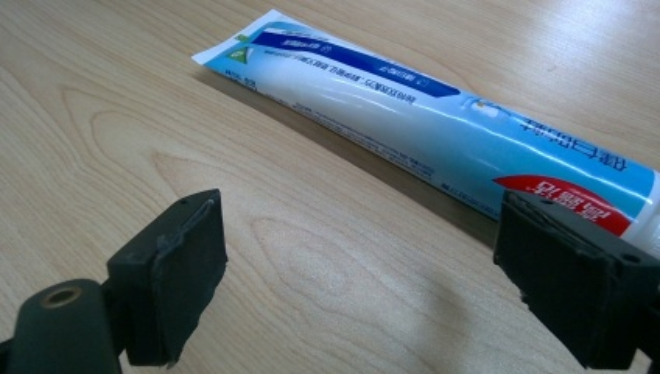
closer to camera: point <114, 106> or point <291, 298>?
Point <291, 298>
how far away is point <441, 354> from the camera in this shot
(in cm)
Approximately 10.9 centimeters
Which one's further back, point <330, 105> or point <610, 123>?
Point <610, 123>
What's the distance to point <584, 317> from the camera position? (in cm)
Approximately 6.4 centimeters
